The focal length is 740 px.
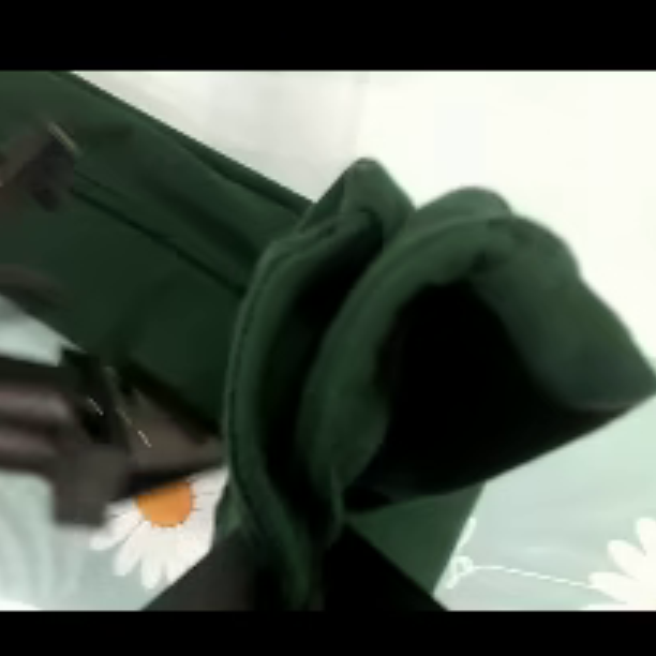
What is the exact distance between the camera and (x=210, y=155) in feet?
1.386

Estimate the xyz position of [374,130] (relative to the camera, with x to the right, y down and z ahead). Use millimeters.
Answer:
(25, -107, 410)

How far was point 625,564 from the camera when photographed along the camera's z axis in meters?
0.414

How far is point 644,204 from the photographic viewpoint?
39.8cm

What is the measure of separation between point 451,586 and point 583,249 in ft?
0.670

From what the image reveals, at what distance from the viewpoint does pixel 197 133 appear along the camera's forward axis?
1.385 feet

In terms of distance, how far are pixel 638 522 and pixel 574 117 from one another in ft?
0.723

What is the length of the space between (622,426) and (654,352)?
43 millimetres

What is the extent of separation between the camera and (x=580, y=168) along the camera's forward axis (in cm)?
40.0

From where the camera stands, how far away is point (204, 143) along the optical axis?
1.385 feet

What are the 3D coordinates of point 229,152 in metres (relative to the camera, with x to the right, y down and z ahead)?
(-0.055, -0.098, 0.421)

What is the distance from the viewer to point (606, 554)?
0.415 metres

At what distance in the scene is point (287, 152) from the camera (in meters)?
0.417

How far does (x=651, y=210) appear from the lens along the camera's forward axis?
39.8 centimetres

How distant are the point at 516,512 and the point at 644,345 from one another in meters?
0.114

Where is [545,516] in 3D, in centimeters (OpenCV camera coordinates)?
(12.2, 10.6, 41.8)

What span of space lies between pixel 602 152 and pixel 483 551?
226 millimetres

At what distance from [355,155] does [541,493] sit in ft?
0.706
